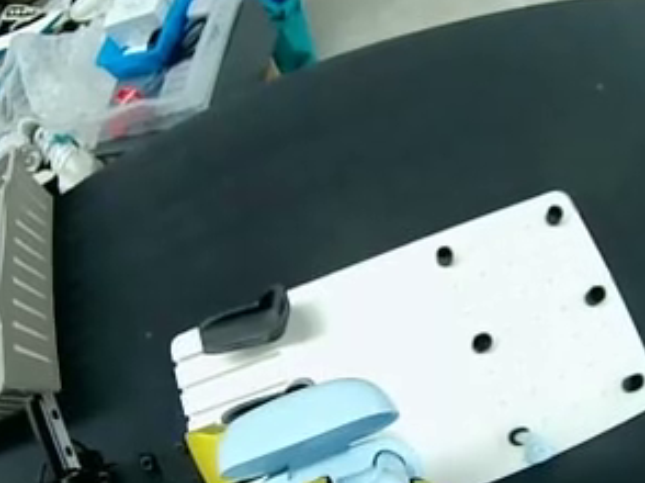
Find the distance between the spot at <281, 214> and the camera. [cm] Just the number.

34.8

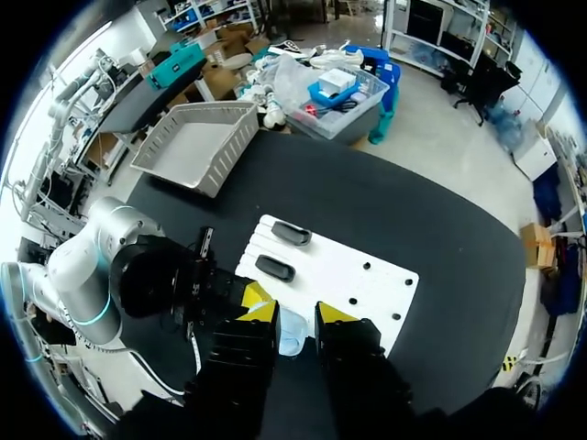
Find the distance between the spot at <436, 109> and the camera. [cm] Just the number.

136.0

